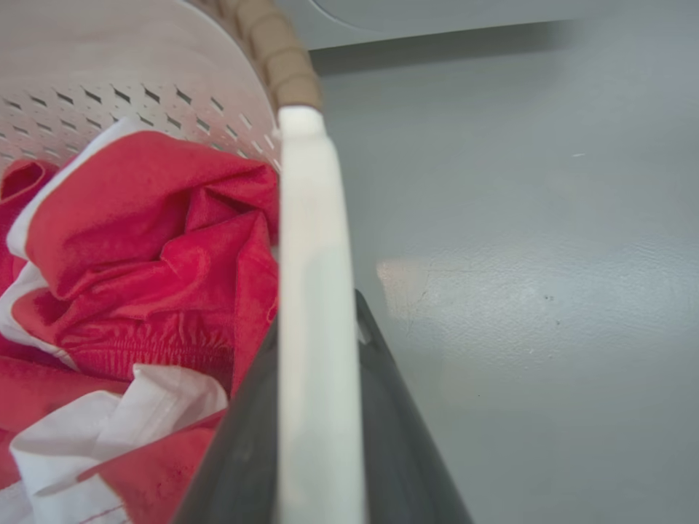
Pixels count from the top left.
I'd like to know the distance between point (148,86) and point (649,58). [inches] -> About 9.5 in
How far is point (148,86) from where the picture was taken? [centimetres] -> About 14.6 cm
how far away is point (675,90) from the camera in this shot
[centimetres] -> About 18.6 cm
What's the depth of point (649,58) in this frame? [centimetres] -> About 19.2 cm
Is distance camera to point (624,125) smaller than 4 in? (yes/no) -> No
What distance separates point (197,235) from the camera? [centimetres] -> About 14.0 cm
